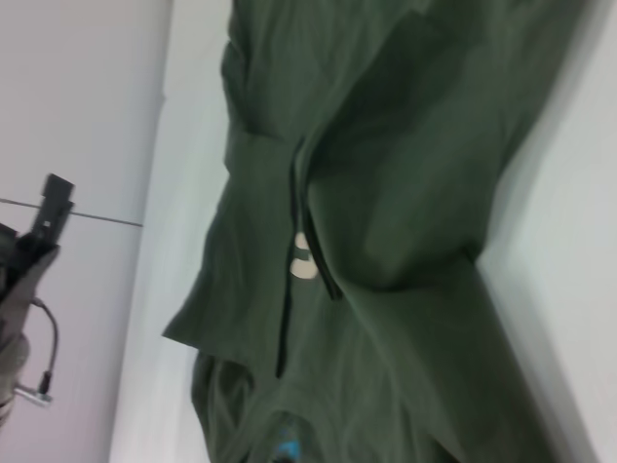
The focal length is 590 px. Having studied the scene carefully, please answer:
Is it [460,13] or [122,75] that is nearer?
[460,13]

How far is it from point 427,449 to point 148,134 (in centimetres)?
81.9

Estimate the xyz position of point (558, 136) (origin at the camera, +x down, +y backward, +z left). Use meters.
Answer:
(-0.039, -0.244, -0.102)

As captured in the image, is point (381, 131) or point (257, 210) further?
point (257, 210)

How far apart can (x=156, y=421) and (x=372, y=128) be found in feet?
1.621

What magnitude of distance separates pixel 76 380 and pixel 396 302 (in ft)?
2.409

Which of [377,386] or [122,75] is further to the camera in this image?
[122,75]

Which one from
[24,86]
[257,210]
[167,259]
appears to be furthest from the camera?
[24,86]

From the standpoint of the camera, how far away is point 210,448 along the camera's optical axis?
486 millimetres

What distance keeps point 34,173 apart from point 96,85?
17.0 cm

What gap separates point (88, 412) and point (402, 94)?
739 millimetres

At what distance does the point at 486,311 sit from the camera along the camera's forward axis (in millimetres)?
250

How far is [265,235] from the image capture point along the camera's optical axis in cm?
46.6

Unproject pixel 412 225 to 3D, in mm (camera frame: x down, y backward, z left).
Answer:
(-3, -269, -48)

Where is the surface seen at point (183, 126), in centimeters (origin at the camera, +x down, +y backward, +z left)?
(-14.1, -79.8, 16.7)

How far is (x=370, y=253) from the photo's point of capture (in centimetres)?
27.4

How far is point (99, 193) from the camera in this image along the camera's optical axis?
3.003 ft

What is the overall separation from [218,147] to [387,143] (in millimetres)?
362

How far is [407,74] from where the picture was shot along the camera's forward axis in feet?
1.028

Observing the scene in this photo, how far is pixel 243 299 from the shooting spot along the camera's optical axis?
1.556 ft

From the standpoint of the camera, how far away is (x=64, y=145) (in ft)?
2.953

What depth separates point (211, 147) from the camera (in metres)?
0.672

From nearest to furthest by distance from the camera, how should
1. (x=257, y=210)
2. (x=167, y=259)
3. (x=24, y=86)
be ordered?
1. (x=257, y=210)
2. (x=167, y=259)
3. (x=24, y=86)
